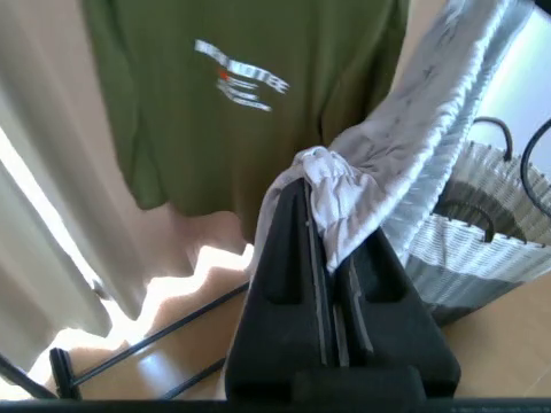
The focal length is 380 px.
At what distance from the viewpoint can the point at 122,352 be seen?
3.349 ft

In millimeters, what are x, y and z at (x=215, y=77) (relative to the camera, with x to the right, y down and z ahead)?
(-86, -185, 540)

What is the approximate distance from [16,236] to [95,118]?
28.0 centimetres

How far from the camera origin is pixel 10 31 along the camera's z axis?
0.52 m

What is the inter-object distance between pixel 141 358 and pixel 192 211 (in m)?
0.50

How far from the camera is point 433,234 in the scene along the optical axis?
2.502 ft

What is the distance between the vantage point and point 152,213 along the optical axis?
2.861ft

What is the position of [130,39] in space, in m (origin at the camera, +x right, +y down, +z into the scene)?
(-0.206, -0.238, 0.539)

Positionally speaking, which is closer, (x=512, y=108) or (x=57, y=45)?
(x=57, y=45)

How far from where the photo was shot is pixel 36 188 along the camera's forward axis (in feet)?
2.18

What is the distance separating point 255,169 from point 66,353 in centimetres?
77.3

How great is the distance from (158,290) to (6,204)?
505 mm

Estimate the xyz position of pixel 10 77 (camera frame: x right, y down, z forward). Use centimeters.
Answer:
(-37.4, -18.3, 54.2)

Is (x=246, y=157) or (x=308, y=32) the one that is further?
(x=246, y=157)

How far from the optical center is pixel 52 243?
30.08 inches

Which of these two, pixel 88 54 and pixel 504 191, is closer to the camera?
pixel 88 54

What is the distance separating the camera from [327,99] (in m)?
0.53

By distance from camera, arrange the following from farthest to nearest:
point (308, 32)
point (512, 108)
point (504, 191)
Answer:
point (512, 108) > point (504, 191) > point (308, 32)

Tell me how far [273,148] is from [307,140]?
5.6 centimetres

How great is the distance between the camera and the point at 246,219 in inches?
30.81

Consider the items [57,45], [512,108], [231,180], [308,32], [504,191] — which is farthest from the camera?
[512,108]

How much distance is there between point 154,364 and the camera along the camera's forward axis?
3.331 feet

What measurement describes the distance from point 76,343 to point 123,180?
53.6 centimetres
